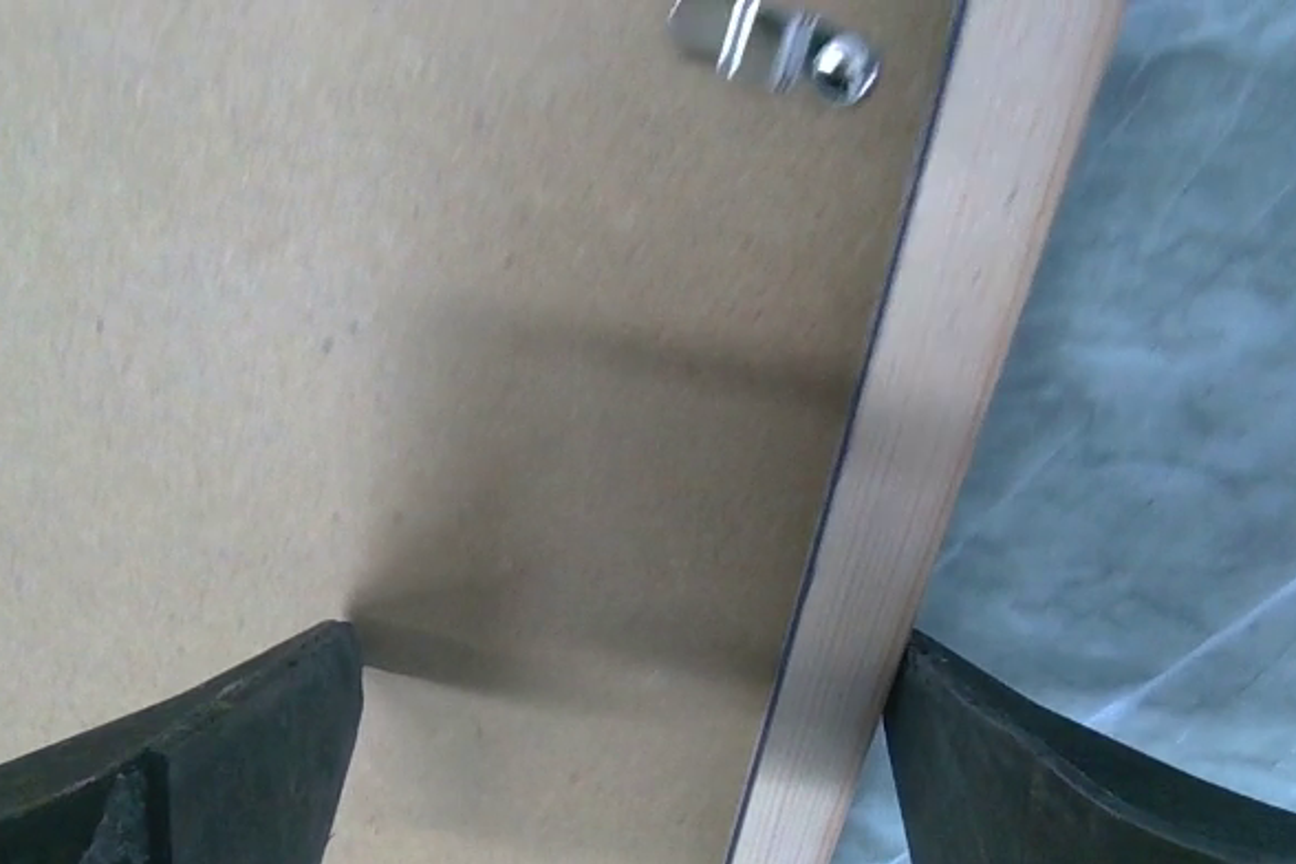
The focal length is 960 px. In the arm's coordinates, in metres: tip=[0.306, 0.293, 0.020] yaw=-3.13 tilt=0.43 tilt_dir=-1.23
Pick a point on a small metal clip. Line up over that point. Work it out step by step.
Small metal clip: pixel (770, 45)
Spot straight below the gripper: (621, 632)
Error right in the image ≈ 0.020 m
Error up in the image ≈ 0.084 m
Image right, in the arm's axes = (cos(yaw), sin(yaw)) = (cos(-3.13), sin(-3.13)) = (-1.000, -0.012)
Image up, in the arm's axes = (-sin(yaw), cos(yaw)) = (0.012, -1.000)
Move = error right * image right + error up * image up = 0.020 * (-1.000, -0.012) + 0.084 * (0.012, -1.000) = (-0.019, -0.084) m
Goal = tip + move = (0.306, 0.293) + (-0.019, -0.084) = (0.287, 0.209) m
Length of the move = sqrt((-0.019)^2 + (-0.084)^2) = 0.086 m
Already lined up (within 0.02 m)? 0.086 >= 0.02, so no
